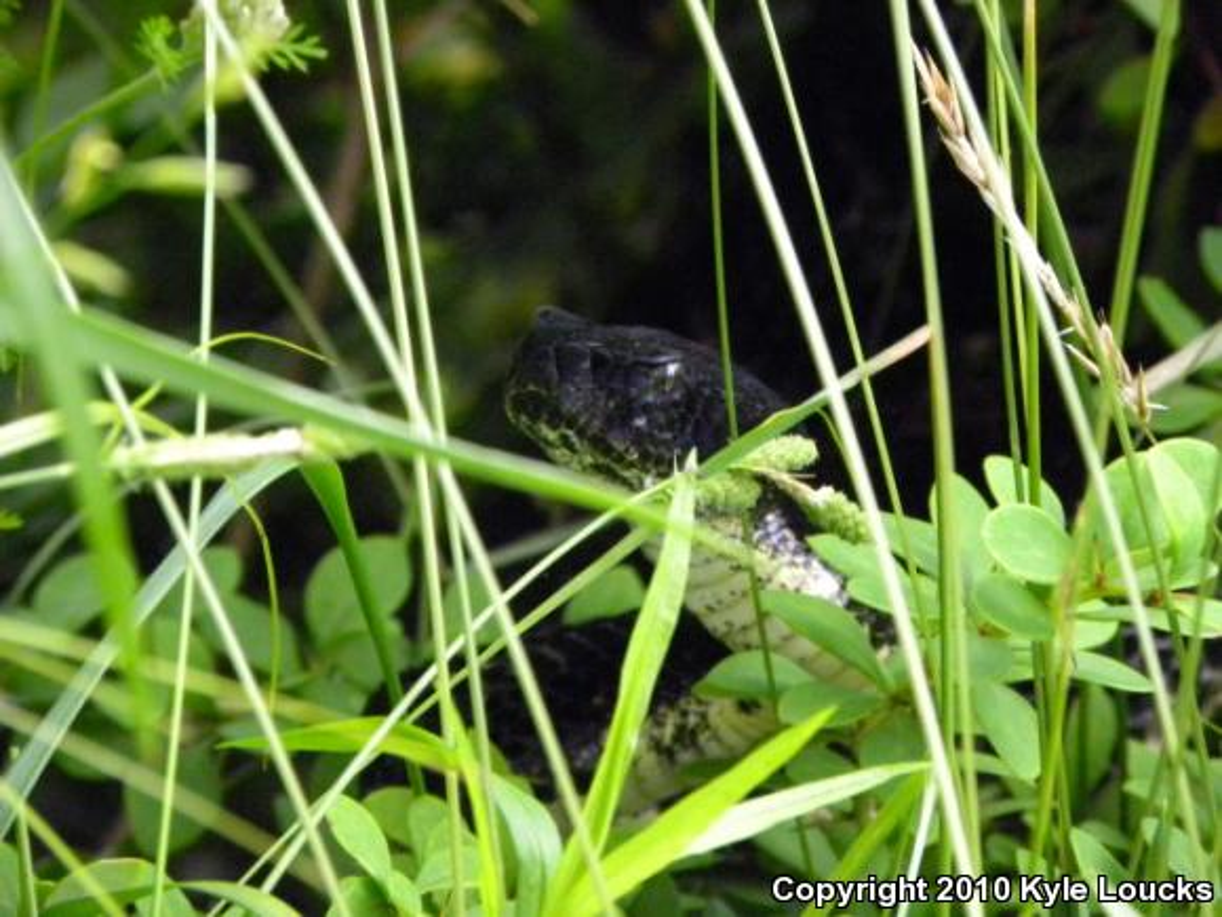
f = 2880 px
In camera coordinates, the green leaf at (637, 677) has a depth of 0.460 m.
